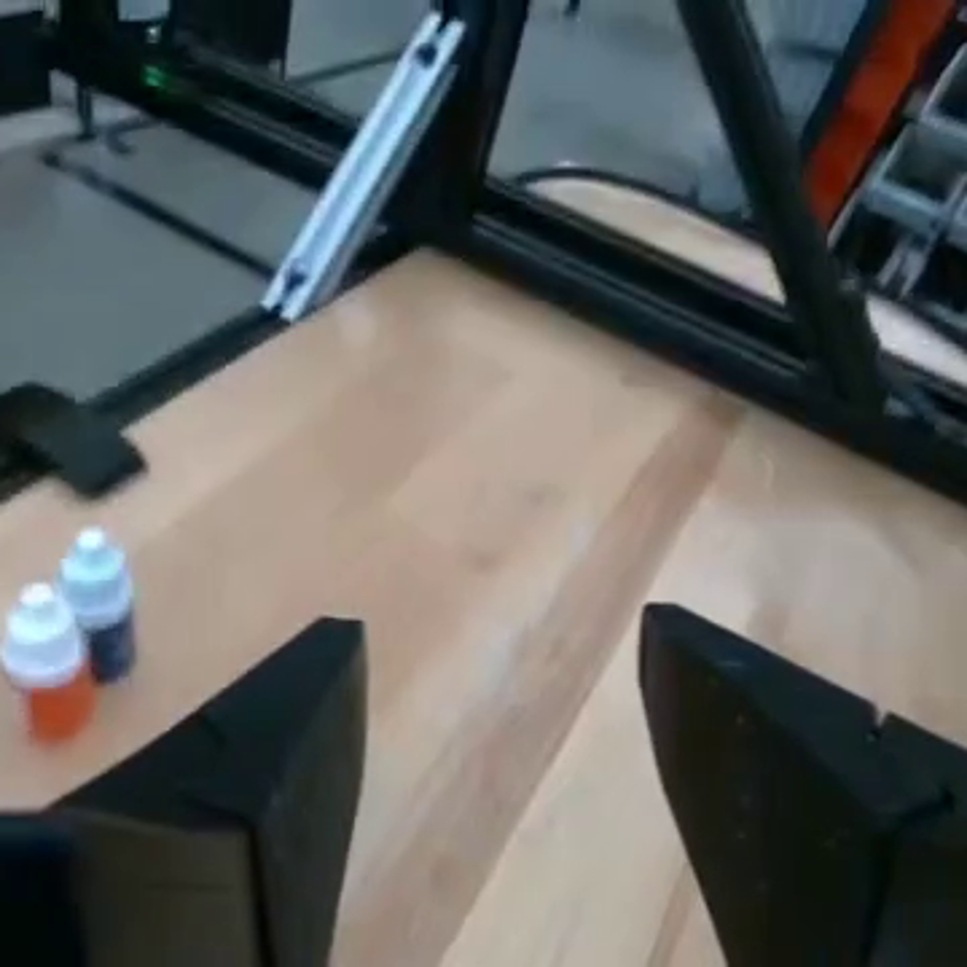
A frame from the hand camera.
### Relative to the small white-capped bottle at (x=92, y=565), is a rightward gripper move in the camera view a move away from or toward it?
Away from.

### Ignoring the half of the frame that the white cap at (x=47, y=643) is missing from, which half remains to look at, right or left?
Left.

